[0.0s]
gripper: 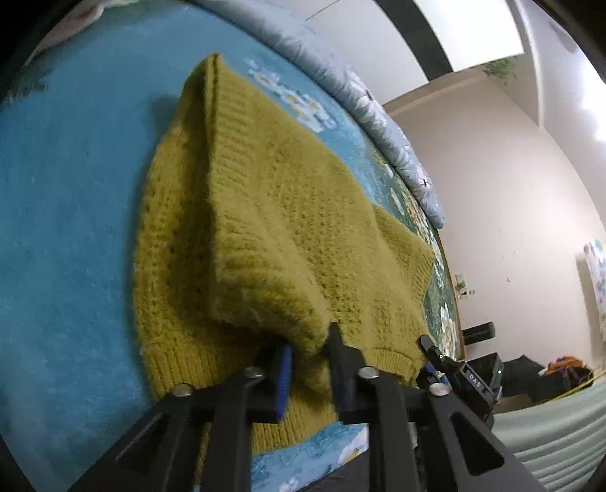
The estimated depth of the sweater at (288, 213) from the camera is 16.8 cm.
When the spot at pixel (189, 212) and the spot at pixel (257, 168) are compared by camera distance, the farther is the spot at pixel (257, 168).
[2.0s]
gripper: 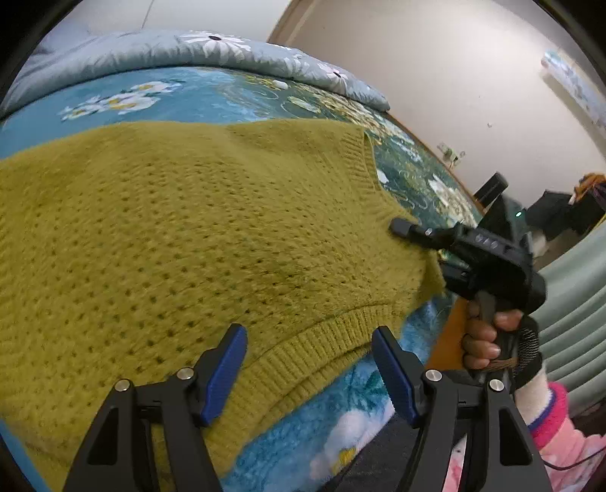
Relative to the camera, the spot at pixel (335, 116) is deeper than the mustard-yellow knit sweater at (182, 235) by 34.7 cm.
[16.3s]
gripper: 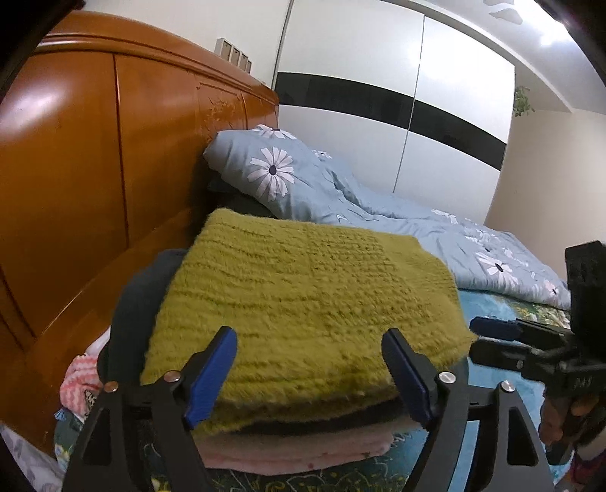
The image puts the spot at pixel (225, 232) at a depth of 20.3 cm.
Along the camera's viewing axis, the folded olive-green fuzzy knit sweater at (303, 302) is 17.0 cm out.
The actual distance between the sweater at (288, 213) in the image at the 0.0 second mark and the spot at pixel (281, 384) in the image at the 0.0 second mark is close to 12.2 cm.
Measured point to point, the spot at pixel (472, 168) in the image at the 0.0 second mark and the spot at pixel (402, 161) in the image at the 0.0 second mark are 216.9 cm apart.
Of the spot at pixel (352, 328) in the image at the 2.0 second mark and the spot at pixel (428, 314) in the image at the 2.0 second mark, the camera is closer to the spot at pixel (352, 328) in the image at the 2.0 second mark.
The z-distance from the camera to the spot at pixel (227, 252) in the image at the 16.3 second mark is 18.5 cm.
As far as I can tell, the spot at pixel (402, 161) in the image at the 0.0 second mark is 73.6 cm from the camera.
